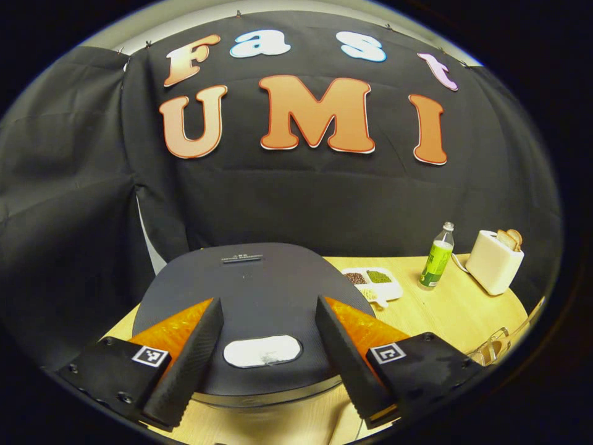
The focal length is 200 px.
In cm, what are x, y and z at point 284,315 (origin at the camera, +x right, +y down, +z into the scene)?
(-0.8, 9.1, 15.3)

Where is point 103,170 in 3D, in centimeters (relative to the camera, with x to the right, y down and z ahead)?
(-77.5, -25.5, 48.6)

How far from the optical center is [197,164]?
2.138 ft

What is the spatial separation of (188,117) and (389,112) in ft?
2.391

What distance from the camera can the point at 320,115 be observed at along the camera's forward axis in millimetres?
542

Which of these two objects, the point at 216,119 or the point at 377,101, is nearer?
the point at 377,101

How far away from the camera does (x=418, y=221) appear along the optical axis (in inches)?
25.39

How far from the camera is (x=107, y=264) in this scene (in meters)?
0.519

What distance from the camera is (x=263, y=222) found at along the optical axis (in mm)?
711

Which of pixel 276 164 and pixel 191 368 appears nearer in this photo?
pixel 191 368

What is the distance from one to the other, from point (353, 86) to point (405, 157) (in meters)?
0.319

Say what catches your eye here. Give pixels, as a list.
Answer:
- rice cooker [251, 296]
- bottle [437, 256]

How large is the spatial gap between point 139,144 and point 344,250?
1039mm

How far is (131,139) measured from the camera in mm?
597

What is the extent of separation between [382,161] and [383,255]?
391 millimetres

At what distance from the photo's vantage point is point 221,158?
0.633 meters

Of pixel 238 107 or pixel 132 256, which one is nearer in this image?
pixel 238 107

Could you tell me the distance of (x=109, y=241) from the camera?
1.771 feet
